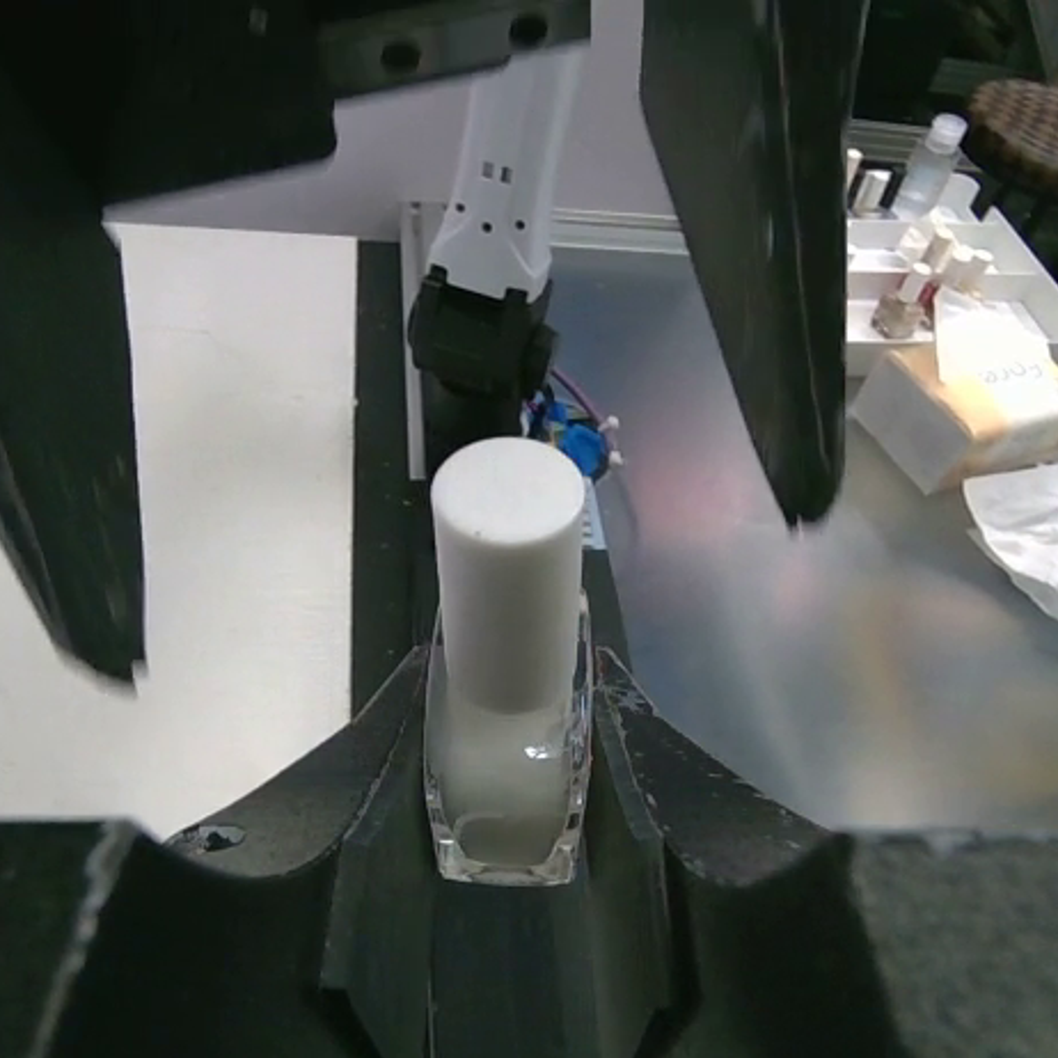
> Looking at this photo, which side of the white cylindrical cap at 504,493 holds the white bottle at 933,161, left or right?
right
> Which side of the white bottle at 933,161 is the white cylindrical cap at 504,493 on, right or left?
left
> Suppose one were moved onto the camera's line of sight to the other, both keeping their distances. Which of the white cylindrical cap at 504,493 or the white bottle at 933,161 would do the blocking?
the white cylindrical cap
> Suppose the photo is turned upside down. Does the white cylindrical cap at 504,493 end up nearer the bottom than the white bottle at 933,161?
no
